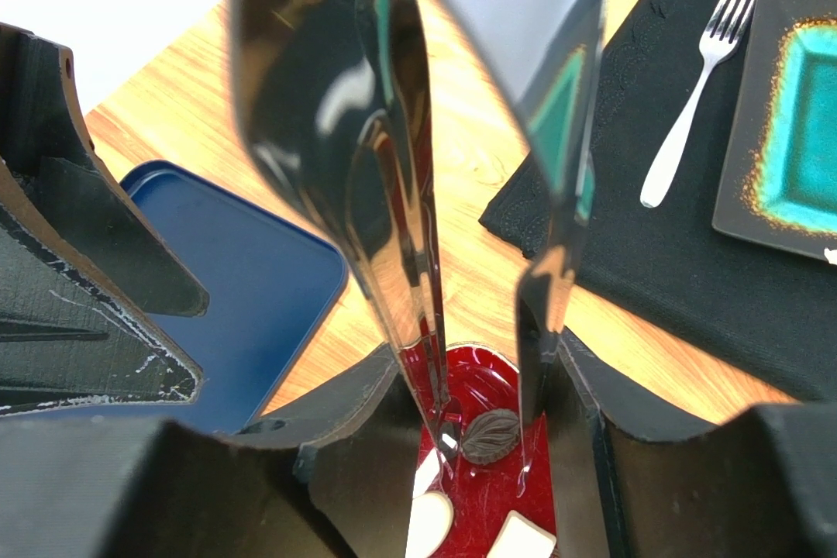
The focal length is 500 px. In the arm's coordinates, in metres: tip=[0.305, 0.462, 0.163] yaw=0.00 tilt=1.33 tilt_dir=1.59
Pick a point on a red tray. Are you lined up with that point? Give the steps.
Red tray: at (489, 482)
Where the gripper would land if lowered vertically: (480, 334)
Offset right in the picture ≈ -0.008 m
Offset up in the picture ≈ -0.033 m
Picture right, in the arm's axes = (cos(yaw), sin(yaw)) = (cos(0.00), sin(0.00)) = (1.000, 0.000)
Picture up, in the arm's axes = (-sin(yaw), cos(yaw)) = (0.000, 1.000)
Move = offset right · picture right + offset up · picture up = -0.008 · (1.000, 0.000) + (-0.033) · (0.000, 1.000) = (-0.008, -0.033) m
Target = tip + move = (0.305, 0.462) + (-0.008, -0.033) = (0.297, 0.429) m
Length of the move = √((-0.008)² + (-0.033)²) = 0.034 m
Lined up (within 0.02 m)? 0.034 ≥ 0.02, so no
